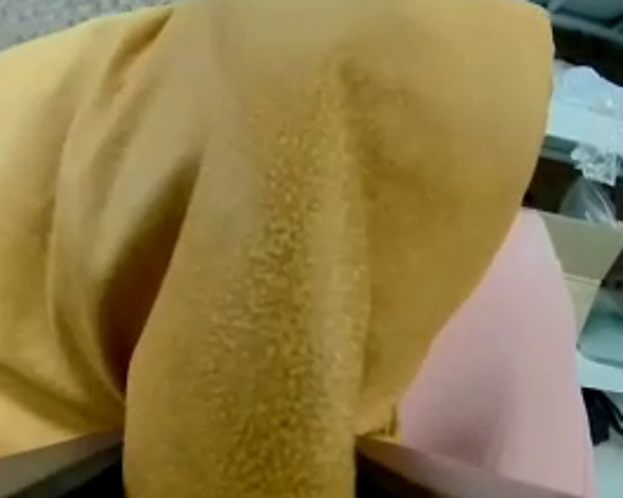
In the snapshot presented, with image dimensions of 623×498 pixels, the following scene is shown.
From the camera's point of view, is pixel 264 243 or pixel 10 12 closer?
pixel 264 243

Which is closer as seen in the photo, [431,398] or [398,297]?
[398,297]

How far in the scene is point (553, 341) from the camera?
0.30m

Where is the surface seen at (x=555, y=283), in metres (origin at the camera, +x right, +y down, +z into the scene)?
(0.240, 0.032, 0.327)

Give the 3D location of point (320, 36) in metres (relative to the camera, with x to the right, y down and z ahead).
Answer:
(0.003, -0.046, 0.070)

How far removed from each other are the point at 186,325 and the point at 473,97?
0.271 feet

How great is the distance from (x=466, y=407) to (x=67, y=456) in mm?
330

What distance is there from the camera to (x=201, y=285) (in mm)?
66

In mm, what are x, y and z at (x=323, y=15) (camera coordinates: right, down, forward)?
(4, -52, 72)

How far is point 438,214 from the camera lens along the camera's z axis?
8.3 centimetres

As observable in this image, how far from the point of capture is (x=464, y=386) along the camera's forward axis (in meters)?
0.32

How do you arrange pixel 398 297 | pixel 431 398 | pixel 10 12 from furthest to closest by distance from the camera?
pixel 10 12 → pixel 431 398 → pixel 398 297

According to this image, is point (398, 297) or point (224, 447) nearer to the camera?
point (224, 447)

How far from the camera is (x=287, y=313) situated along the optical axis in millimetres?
64

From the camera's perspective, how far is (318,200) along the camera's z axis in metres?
0.07

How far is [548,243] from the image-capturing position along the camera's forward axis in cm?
36.3

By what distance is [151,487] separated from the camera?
2.44 inches

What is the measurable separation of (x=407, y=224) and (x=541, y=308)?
1.024 ft

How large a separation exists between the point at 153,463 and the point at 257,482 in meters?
0.02

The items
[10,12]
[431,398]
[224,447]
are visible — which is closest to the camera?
[224,447]

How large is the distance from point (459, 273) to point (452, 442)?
27.9 cm

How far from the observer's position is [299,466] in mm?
61

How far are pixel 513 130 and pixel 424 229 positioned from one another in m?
0.04
